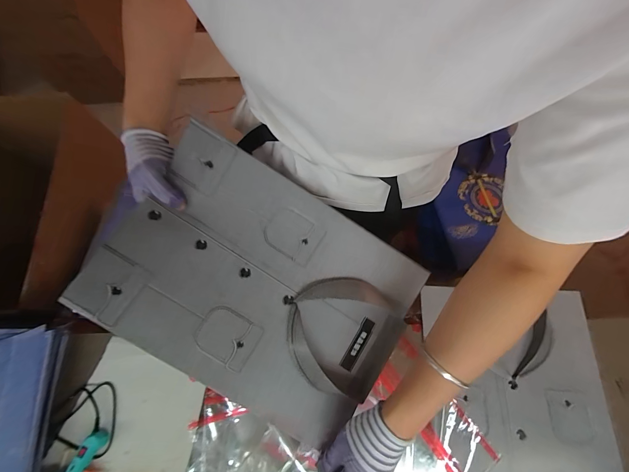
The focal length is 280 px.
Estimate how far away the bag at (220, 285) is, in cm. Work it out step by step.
Edge pixels: (115, 203), (388, 360)
Real span ≈ 42.1 cm
Span in the image = sqrt((388 - 115)^2 + (360 - 203)^2) = 315 px
Distance = focal length * real span / span in the image = 280 * 42.1 / 315 = 37.4 cm
